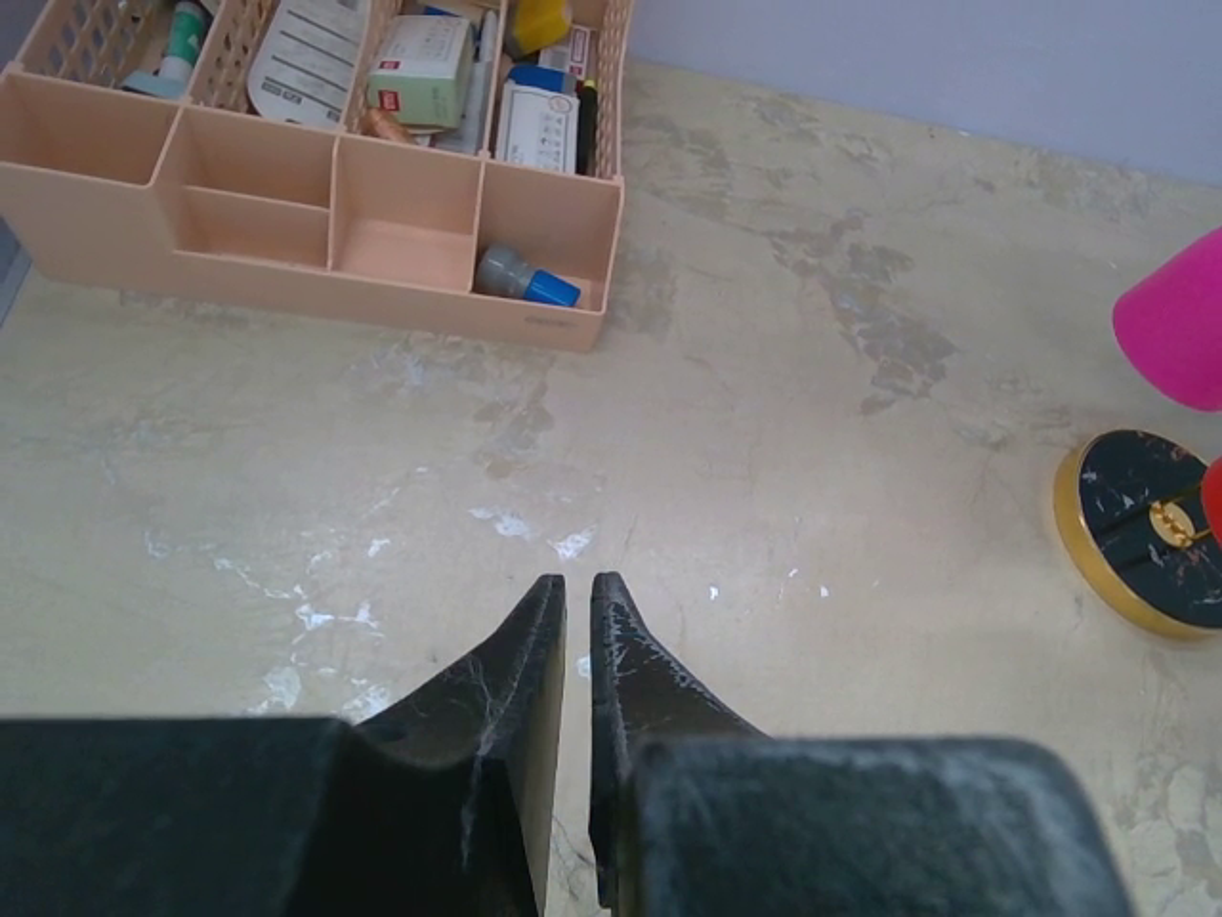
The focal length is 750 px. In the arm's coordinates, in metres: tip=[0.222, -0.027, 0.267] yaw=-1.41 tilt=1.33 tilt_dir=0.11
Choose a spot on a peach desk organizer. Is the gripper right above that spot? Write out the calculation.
Peach desk organizer: pixel (197, 199)
Spot straight below the gripper: (489, 755)
Error right in the picture ≈ -0.186 m
Error up in the picture ≈ 0.275 m
Picture right, in the arm's axes = (cos(yaw), sin(yaw)) = (cos(-1.41), sin(-1.41)) = (0.160, -0.987)
Picture up, in the arm's axes = (-sin(yaw), cos(yaw)) = (0.987, 0.160)
Move = error right × picture right + error up × picture up = -0.186 × (0.160, -0.987) + 0.275 × (0.987, 0.160) = (0.242, 0.228) m
Target = tip + move = (0.222, -0.027) + (0.242, 0.228) = (0.464, 0.201) m
Distance to move = √(0.242² + 0.228²) = 0.332 m
Lined up (within 0.02 m)? 0.332 ≥ 0.02, so no
